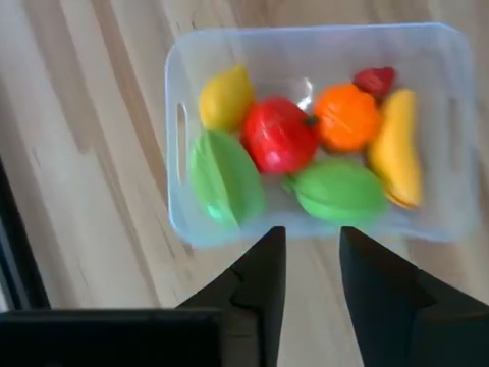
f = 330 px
the banana real width (inches): 1.5
true width of the red fruit (inches): 2.0
the red fruit z distance from camera (inches): 9.2
longest extent of the banana (inches): 3.2
the banana distance from lens (inches): 9.7
